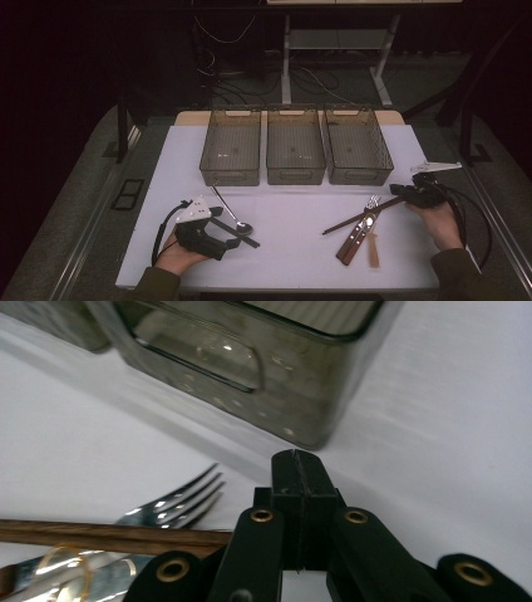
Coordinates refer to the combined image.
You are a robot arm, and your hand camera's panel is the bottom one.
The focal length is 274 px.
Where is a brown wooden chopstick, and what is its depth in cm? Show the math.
Pixel: (107, 533)
Edge pixels: (114, 551), (116, 526)
Apparent size = sqrt((116 - 114)^2 + (551 - 526)^2) = 25 px
Actual size ≈ 1.1 cm
Depth = focal length * actual size / apparent size = 274 * 1.1 / 25 = 12.1 cm
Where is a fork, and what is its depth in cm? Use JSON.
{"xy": [182, 500], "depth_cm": 13.8}
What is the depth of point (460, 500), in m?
0.14
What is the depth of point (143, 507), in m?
0.14
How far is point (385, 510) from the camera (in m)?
0.14
